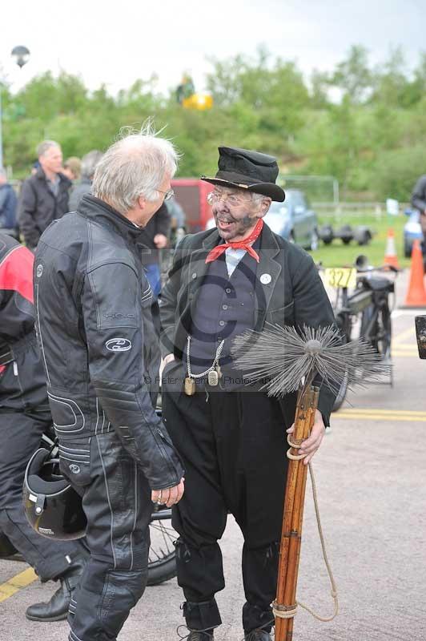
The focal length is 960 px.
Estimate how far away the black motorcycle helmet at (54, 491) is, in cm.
363.1
